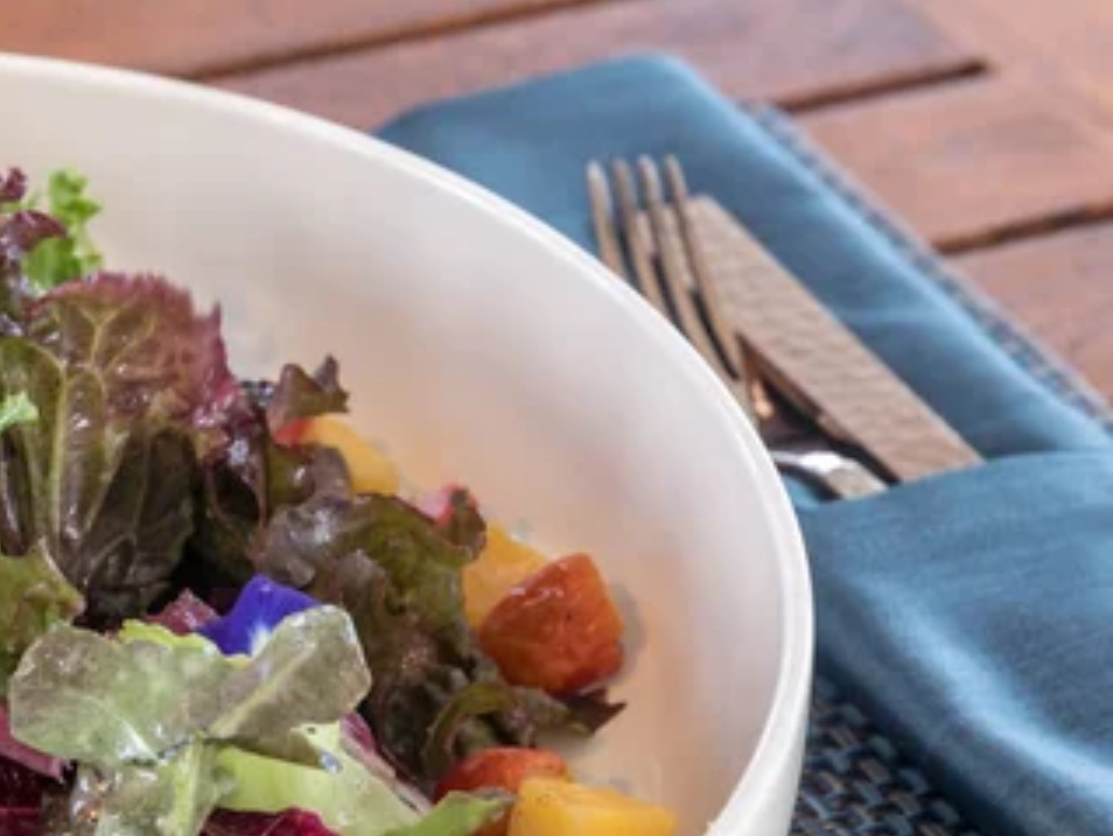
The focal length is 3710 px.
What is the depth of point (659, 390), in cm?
59.8
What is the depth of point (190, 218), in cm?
67.0
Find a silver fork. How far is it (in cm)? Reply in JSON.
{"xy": [701, 309], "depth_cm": 68.5}
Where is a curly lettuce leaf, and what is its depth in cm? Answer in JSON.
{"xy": [187, 690], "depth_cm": 51.4}
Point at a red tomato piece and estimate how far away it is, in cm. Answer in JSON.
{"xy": [558, 627], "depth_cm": 59.2}
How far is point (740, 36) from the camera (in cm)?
81.8
